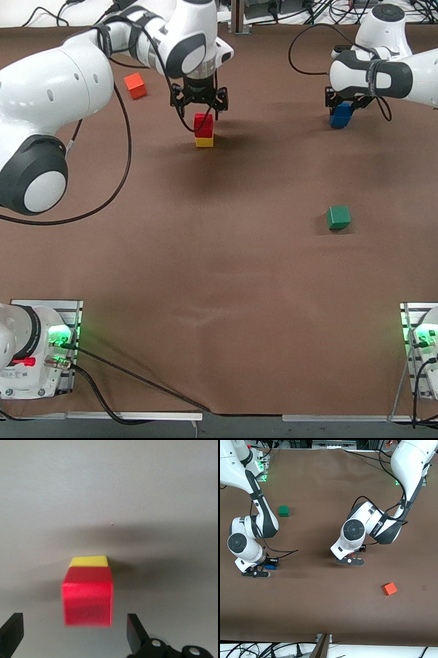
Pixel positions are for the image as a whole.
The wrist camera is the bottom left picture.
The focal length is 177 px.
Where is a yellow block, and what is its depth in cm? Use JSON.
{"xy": [87, 561], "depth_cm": 24.1}
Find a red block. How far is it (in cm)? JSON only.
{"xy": [87, 596], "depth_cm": 17.2}
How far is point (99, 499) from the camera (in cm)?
23.9
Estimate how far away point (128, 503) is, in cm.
23.9
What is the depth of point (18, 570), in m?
0.272
